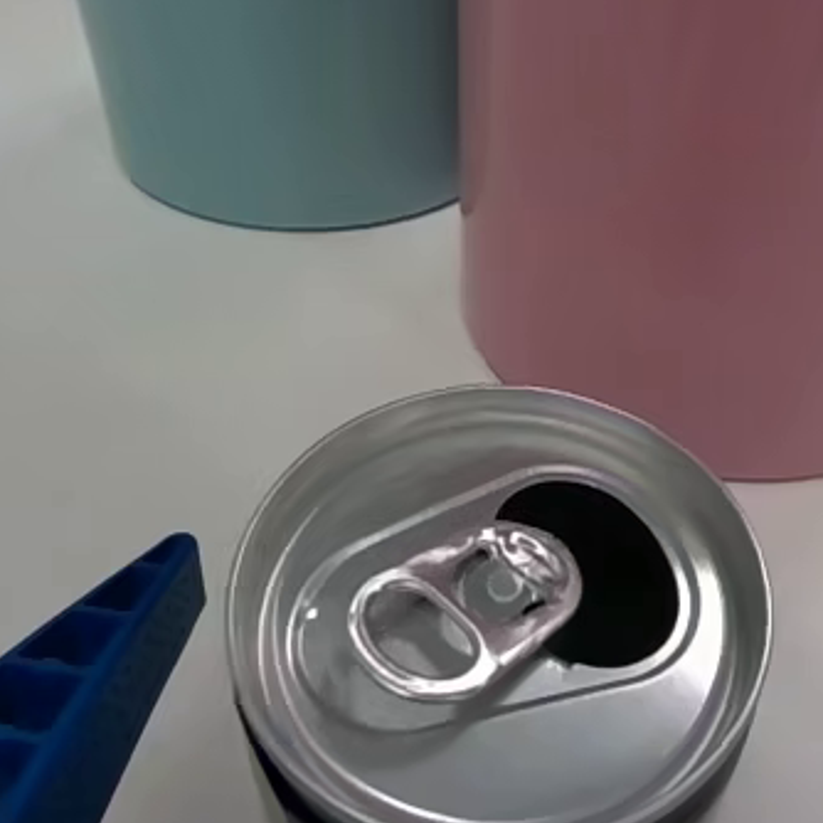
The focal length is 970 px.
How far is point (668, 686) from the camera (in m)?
0.088
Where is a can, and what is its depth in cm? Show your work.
Position in the image: (498, 693)
Edge pixels: (242, 723), (750, 723)
Apparent span = 750 − 242 = 508 px
Physical span ≈ 4.4 cm
Depth = focal length × physical span ÷ apparent span = 970 × 4.4 ÷ 508 = 8.4 cm
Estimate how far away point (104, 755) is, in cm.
10.9
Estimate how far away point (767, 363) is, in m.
0.215
